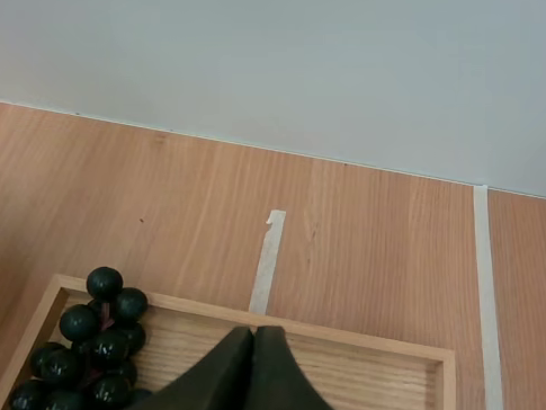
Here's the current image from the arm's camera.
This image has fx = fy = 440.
Input: Give me the depth of the spot at [88, 296]. Answer in cm. Reply in plain English.
Output: In this image, the depth of the spot at [88, 296] is roughly 28.7 centimeters.
Input: How far are the spot at [217, 372] and the spot at [66, 142] from each other (cm)? Reply in plain English.
Output: Going straight from the spot at [217, 372] to the spot at [66, 142] covers 34.5 centimeters.
Input: Say the depth of the spot at [314, 19]. Answer in cm. Reply in plain English.
Output: From the lens, the spot at [314, 19] is about 26.8 centimeters away.
Input: Please tell me whether the spot at [152, 64] or the spot at [66, 142] is farther from the camera. Reply in plain English.
Output: Of the spot at [152, 64] and the spot at [66, 142], the one sitting further away is the spot at [66, 142].
Input: what's the real distance the spot at [152, 64] to the spot at [507, 131]
Answer in cm. Reply in plain English.
Output: The straight-line distance between the spot at [152, 64] and the spot at [507, 131] is 26.2 centimeters.
Input: Estimate depth: the spot at [136, 29]. Answer in cm. Reply in plain English.
Output: The range from the camera to the spot at [136, 29] is 30.3 centimeters.
